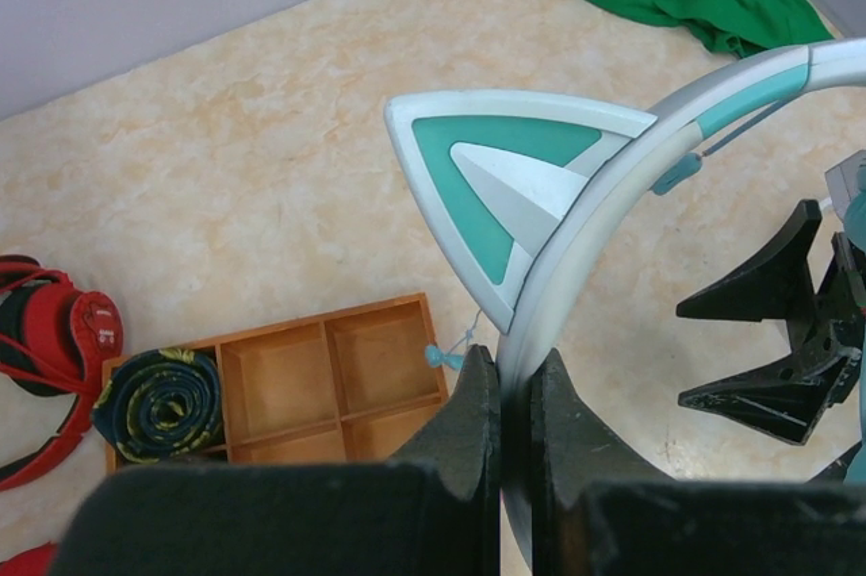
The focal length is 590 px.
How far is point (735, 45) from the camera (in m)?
0.66
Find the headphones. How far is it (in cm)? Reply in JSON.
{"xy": [46, 325], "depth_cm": 43.2}
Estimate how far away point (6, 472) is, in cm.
43.6
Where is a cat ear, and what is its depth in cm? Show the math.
Location: (501, 149)
Edges: (397, 97), (565, 215)
Apparent size = √((565 − 397)² + (215 − 97)²) = 205 px
Actual size ≈ 3.9 cm
Depth = focal length × actual size ÷ apparent size = 590 × 3.9 ÷ 205 = 11.2 cm
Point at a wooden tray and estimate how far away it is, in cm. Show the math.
Location: (333, 390)
Edges: (224, 414), (437, 367)
Apparent size = √((437 − 224)² + (414 − 367)²) = 218 px
Actual size ≈ 17.5 cm
Depth = focal length × actual size ÷ apparent size = 590 × 17.5 ÷ 218 = 47.4 cm
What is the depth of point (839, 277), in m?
0.34
